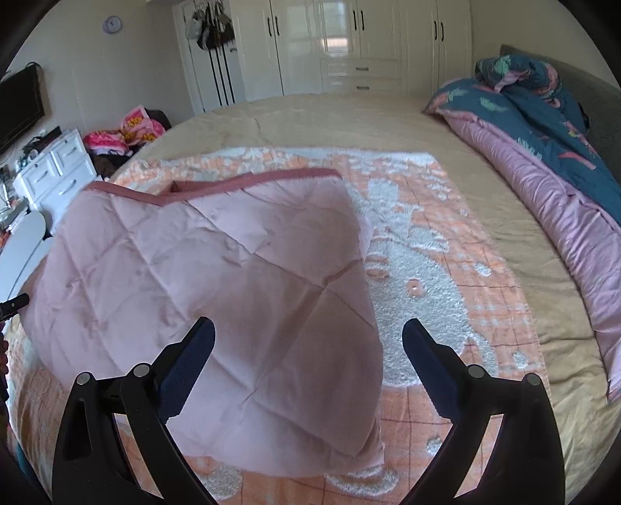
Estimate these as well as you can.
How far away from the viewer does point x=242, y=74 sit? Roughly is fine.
Approximately 182cm
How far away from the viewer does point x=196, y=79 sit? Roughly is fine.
Approximately 222cm
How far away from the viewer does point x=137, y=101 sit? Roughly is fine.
Approximately 154cm
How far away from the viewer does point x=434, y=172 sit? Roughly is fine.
Approximately 44cm
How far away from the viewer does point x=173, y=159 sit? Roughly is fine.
Approximately 64cm
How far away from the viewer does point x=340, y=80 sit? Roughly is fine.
Approximately 183cm
